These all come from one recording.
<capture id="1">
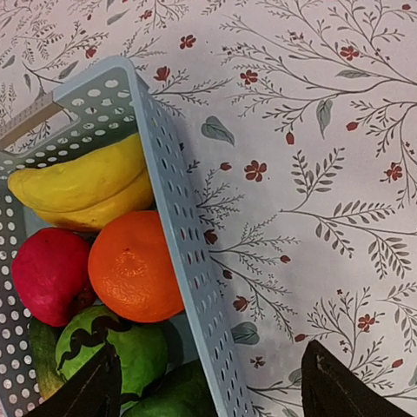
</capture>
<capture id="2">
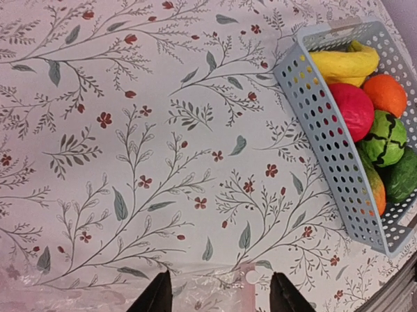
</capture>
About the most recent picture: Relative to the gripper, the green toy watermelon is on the right.
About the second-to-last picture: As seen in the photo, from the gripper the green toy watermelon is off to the left.
